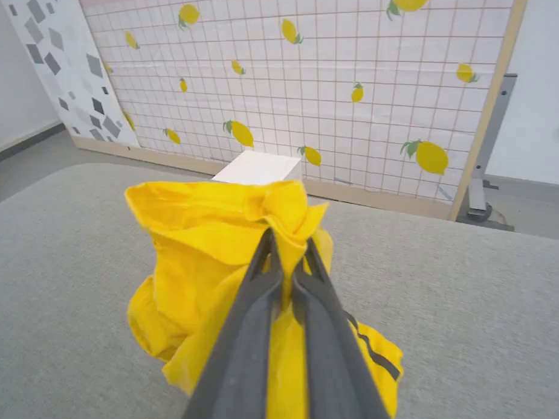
**Question:** How far does the surface at (55, 268) lie from the point of view of this shot? No need to be exact. Answer in a sentence.
**Answer:** Judging by eye, the surface at (55, 268) is 0.35 m from the camera.

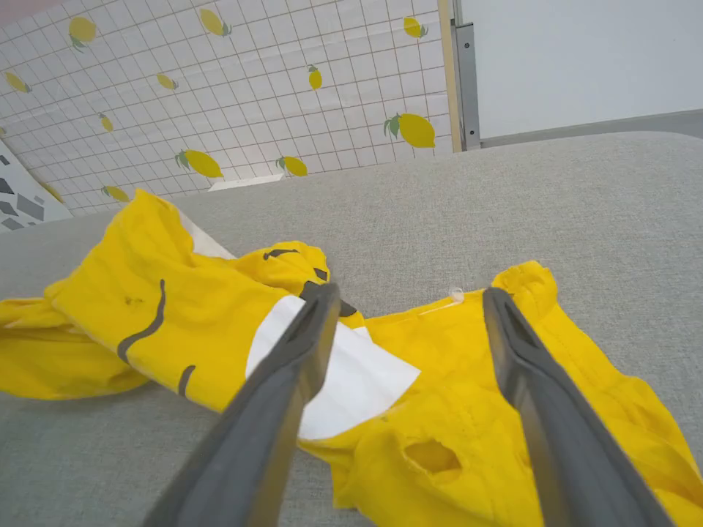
**Question:** How far does the surface at (255, 129) lie from the point of view of this shot? No need to be exact. Answer in a sentence.
**Answer:** Judging by eye, the surface at (255, 129) is 0.93 m from the camera.

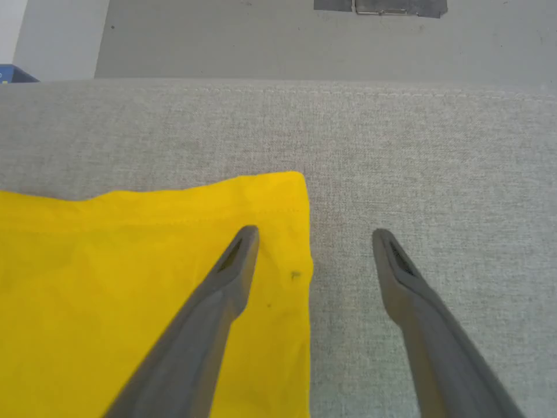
**Question:** How far does the surface at (434, 306) lie from the point of view of this shot? No need to be exact. Answer in a sentence.
**Answer:** Judging by eye, the surface at (434, 306) is 0.07 m from the camera.

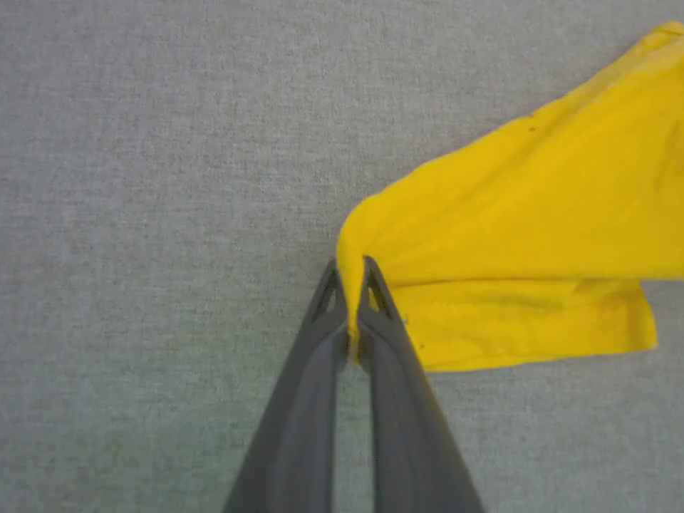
**Question:** How far does the bench at (63, 214) lie from the point of view of this shot? No need to be exact. Answer in a sentence.
**Answer:** Judging by eye, the bench at (63, 214) is 0.11 m from the camera.

